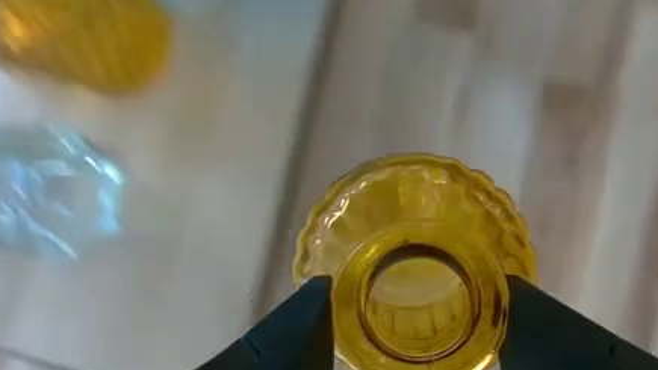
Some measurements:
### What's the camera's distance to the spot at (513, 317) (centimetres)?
8.7 centimetres

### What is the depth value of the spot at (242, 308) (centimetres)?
24.4 centimetres

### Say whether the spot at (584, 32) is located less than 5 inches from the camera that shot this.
no

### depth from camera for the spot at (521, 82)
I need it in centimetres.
27.1 centimetres

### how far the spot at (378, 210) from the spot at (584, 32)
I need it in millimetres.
222 millimetres

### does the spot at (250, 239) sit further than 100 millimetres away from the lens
yes

